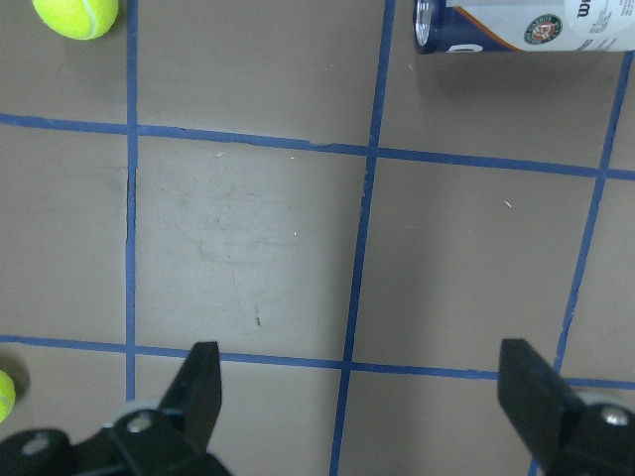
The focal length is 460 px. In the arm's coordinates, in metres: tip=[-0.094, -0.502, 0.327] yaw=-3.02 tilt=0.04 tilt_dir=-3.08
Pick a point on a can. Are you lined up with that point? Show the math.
Can: pixel (448, 25)
Spot straight below the gripper: (330, 207)
Error right in the image ≈ 0.097 m
Error up in the image ≈ 0.160 m
Image right, in the arm's axes = (cos(yaw), sin(yaw)) = (cos(-3.02), sin(-3.02)) = (-0.993, -0.121)
Image up, in the arm's axes = (-sin(yaw), cos(yaw)) = (0.121, -0.993)
Move = error right * image right + error up * image up = 0.097 * (-0.993, -0.121) + 0.160 * (0.121, -0.993) = (-0.077, -0.171) m
Target = tip + move = (-0.094, -0.502) + (-0.077, -0.171) = (-0.171, -0.673) m
Distance to move = sqrt((-0.077)^2 + (-0.171)^2) = 0.188 m
Lined up (within 0.02 m)? 0.188 >= 0.02, so no
